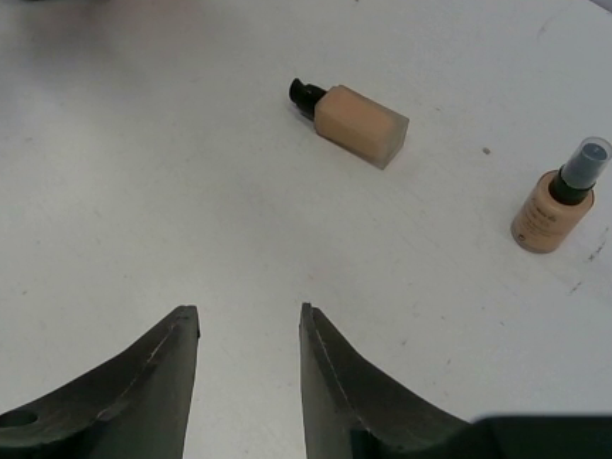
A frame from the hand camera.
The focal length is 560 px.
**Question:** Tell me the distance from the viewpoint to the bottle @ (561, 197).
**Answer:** 35 cm

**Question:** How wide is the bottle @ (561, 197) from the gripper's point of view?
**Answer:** 4 cm

